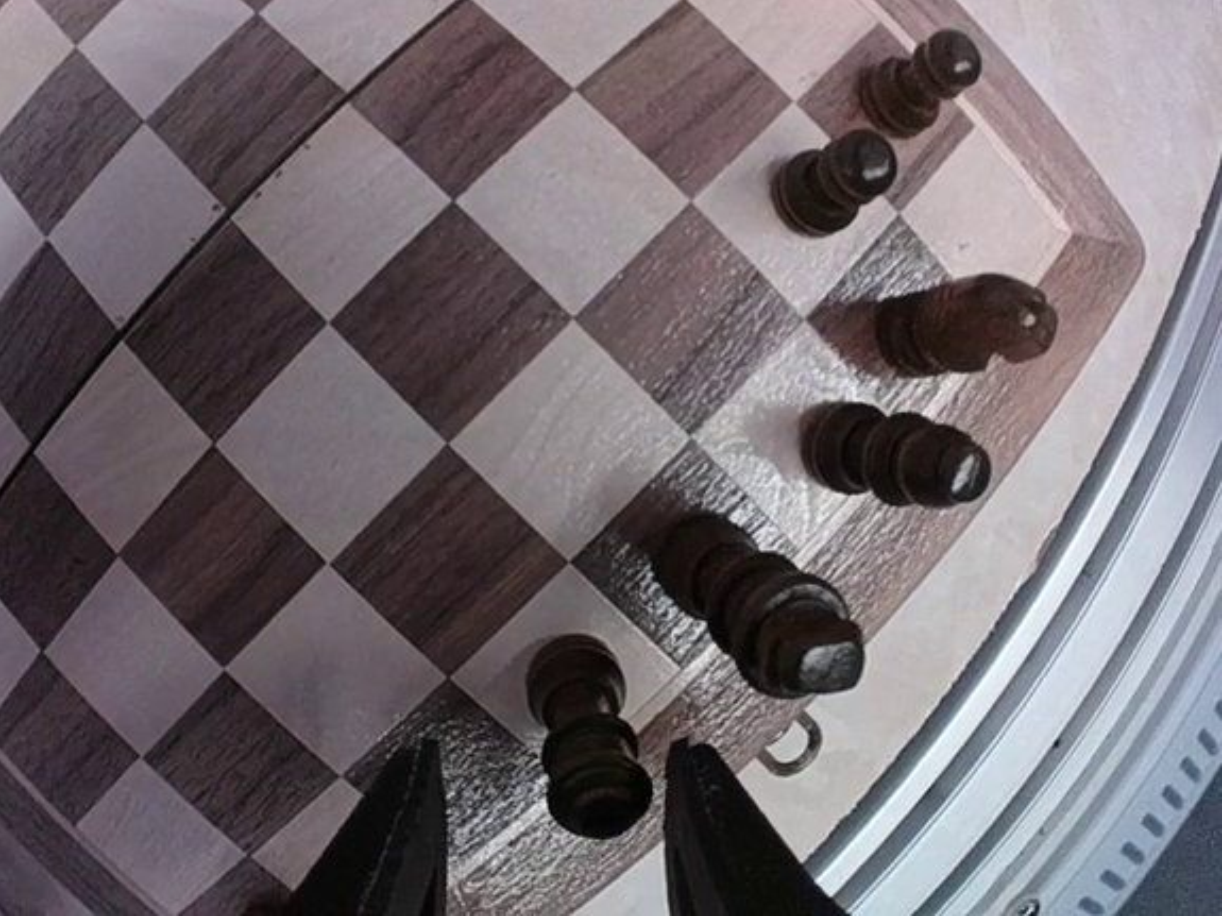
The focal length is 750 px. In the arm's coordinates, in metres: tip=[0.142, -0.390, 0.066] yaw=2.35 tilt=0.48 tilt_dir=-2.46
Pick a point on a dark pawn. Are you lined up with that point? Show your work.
Dark pawn: pixel (576, 687)
Where the gripper would land: (553, 778)
Gap right in the image ≈ 0.005 m
Gap up in the image ≈ 0.006 m
Image right, in the arm's axes = (cos(yaw), sin(yaw)) = (cos(2.35), sin(2.35)) = (-0.703, 0.711)
Image up, in the arm's axes = (-sin(yaw), cos(yaw)) = (-0.711, -0.703)
Move = gap right × image right + gap up × image up = 0.005 × (-0.703, 0.711) + 0.006 × (-0.711, -0.703) = (-0.008, -0.001) m
Goal = tip + move = (0.142, -0.390) + (-0.008, -0.001) = (0.134, -0.391) m
Distance to move = √((-0.008)² + (-0.001)²) = 0.008 m
Lined up (within 0.02 m)? 0.008 < 0.02, so yes
